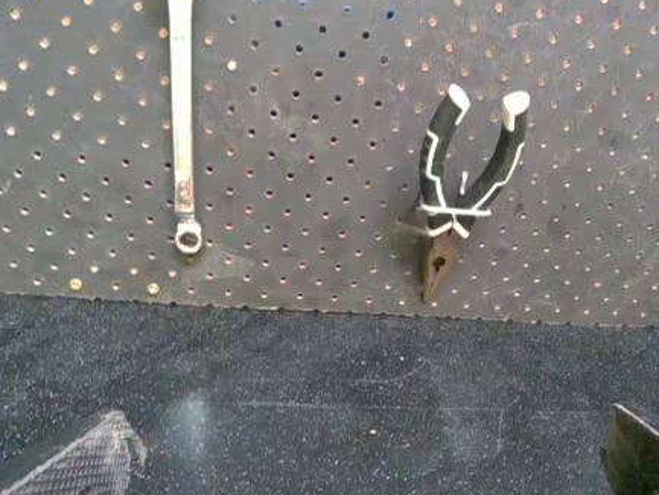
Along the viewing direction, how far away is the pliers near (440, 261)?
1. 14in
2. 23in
1
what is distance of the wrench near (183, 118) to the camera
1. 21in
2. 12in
2
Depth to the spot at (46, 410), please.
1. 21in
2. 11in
2
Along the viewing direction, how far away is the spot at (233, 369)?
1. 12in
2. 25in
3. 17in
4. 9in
1
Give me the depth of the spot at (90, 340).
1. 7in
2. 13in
2
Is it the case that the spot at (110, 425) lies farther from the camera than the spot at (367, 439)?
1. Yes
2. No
2
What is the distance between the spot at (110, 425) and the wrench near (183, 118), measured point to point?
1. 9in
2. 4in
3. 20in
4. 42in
1
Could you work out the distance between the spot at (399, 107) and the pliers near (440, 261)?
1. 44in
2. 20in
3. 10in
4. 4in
4
